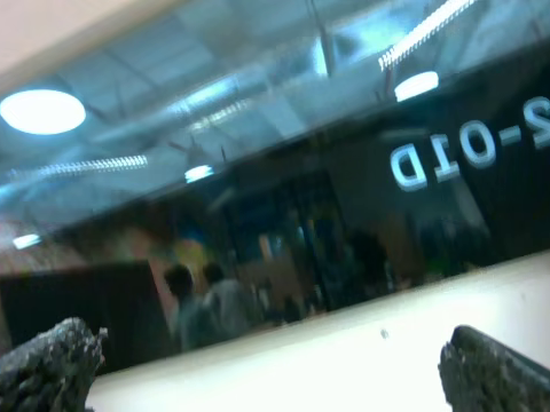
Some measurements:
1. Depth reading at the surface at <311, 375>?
0.811 m or so.
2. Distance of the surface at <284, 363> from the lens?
Looks like 0.828 m.
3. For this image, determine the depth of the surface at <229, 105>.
Around 1.011 m.
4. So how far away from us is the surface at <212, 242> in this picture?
Maybe 0.958 m.
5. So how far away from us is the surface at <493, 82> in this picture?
Its depth is about 0.810 m.
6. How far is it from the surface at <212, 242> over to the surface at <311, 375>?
approx 0.396 m
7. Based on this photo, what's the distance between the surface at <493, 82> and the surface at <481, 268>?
Straight line: 0.404 m.
